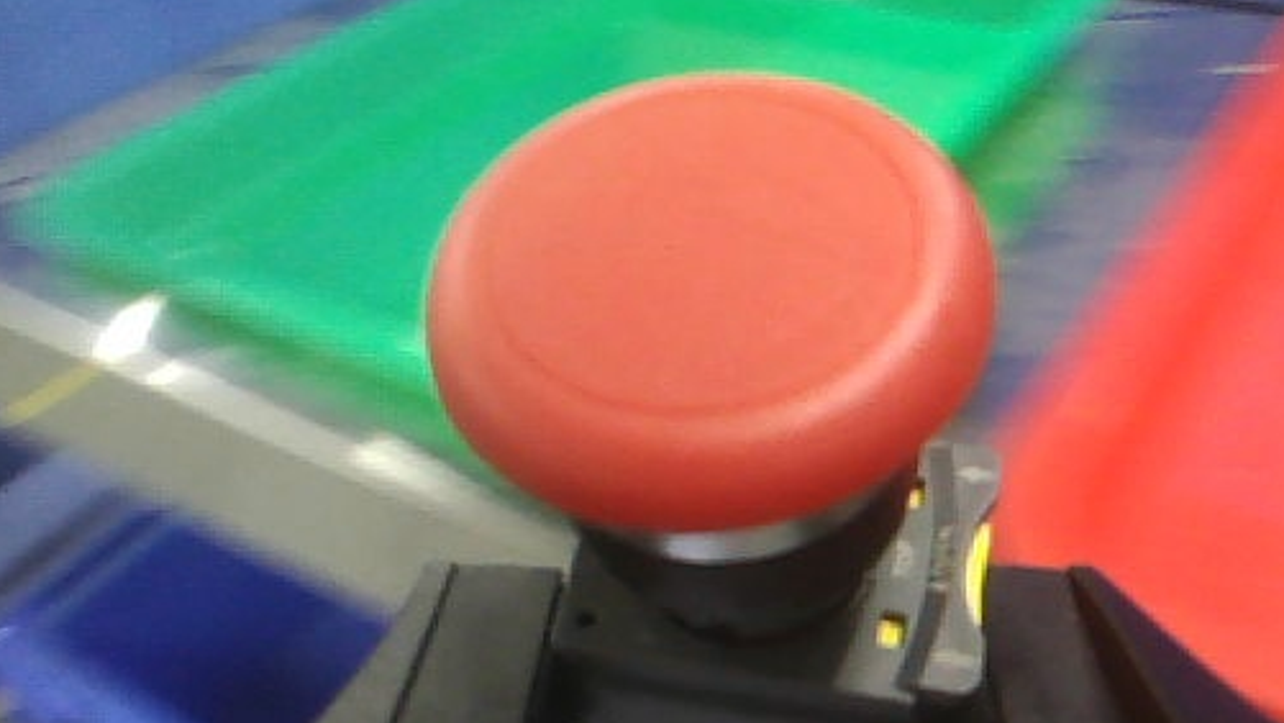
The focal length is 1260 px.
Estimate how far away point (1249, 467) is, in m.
0.307
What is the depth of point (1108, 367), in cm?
29.6
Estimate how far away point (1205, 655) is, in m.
0.236
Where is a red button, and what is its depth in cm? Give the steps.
Position in the image: (711, 296)
Opposite edges: (431, 302), (993, 302)
Size in pixels = 993 - 431 = 562 px
Real size ≈ 3.6 cm
Distance from the camera = focal length · real size / size in pixels = 1260 · 3.6 / 562 = 8.1 cm
